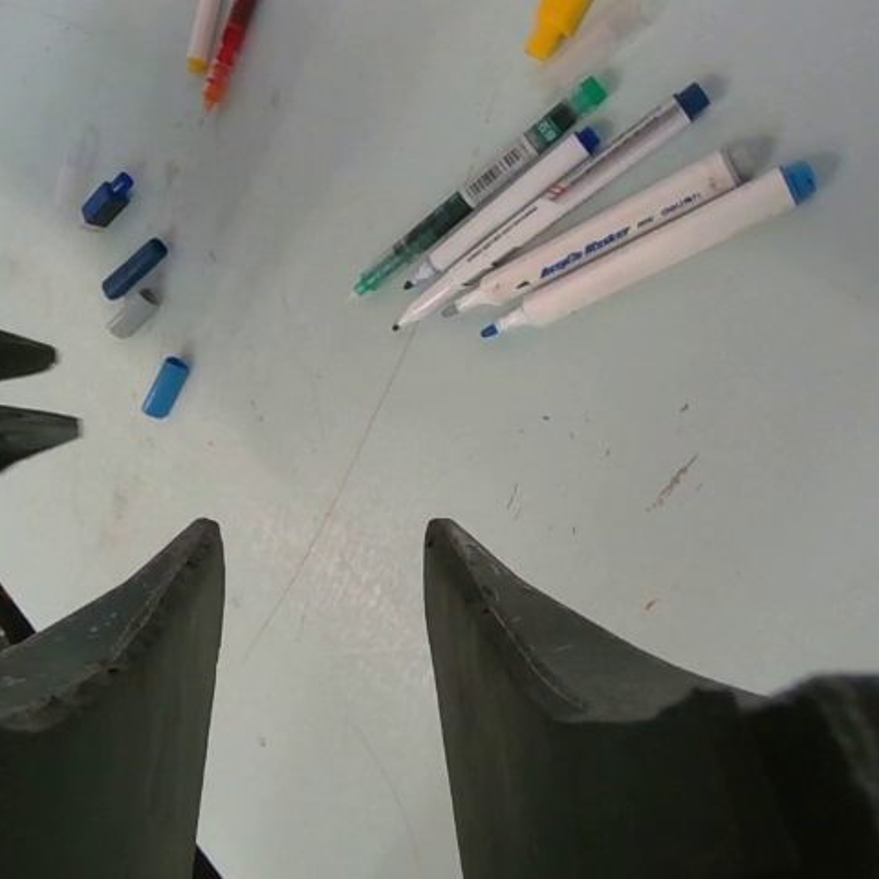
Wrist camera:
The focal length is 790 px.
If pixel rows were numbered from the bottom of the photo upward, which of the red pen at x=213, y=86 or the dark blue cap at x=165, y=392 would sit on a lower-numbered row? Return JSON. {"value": "the dark blue cap"}
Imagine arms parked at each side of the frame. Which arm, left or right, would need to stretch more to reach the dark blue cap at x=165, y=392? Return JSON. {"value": "right"}
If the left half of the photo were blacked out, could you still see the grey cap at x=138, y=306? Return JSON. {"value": "no"}
